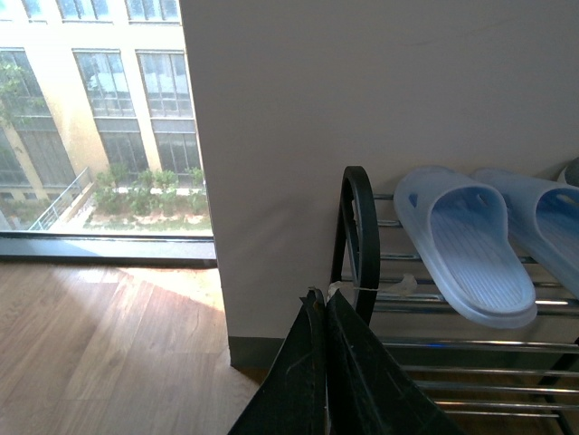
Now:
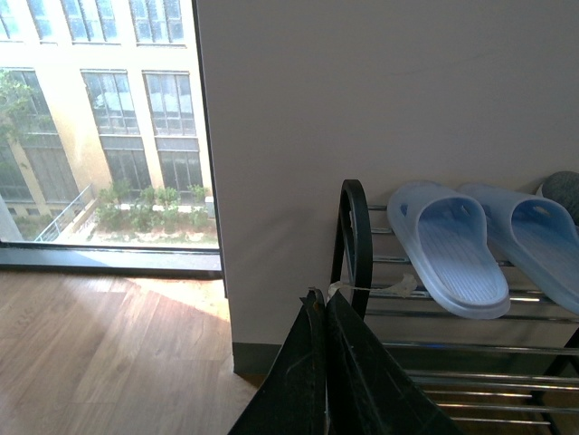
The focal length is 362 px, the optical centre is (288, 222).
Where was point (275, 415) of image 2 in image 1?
on the gripper
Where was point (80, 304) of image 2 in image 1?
[71, 296]
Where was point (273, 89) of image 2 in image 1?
[269, 65]
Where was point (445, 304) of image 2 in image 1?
[463, 310]
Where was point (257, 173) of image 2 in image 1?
[252, 160]
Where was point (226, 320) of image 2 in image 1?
[222, 311]
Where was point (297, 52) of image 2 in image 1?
[295, 22]
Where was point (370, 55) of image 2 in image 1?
[378, 26]
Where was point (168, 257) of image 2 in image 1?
[162, 246]
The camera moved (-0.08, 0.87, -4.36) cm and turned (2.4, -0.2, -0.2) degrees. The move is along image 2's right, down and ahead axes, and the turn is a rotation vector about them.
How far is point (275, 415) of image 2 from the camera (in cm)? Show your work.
Match in image 1: it moves with the camera, so can't triangulate
Depth ~ 5.8 cm
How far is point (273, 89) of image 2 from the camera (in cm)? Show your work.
Match in image 1: (269, 65)
Lens distortion: small
With the camera's turn undone = (269, 65) rotated by (-2.4, 0.2, 0.2) degrees = (271, 83)
Shift in y = 83 - 89 = -6 px, too small to triangulate
Depth ~ 46.5 cm
